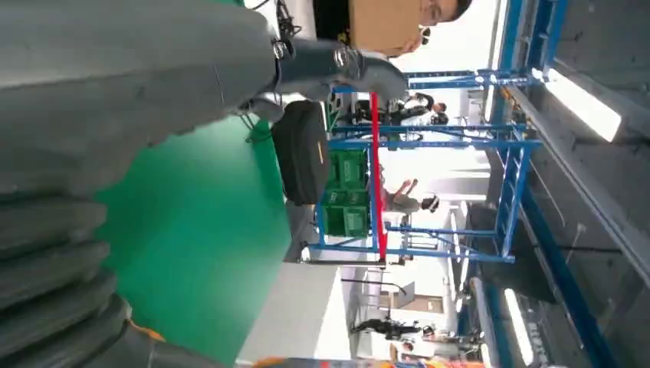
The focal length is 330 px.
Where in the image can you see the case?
(303, 153)

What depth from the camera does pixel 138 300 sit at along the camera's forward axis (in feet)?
1.33

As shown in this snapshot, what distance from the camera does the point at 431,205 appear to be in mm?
4153

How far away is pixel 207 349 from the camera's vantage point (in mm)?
558

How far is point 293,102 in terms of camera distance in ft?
3.04

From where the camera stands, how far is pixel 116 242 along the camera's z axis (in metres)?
0.38

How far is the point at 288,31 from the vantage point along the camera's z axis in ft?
2.77

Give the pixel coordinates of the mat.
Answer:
[192, 222]
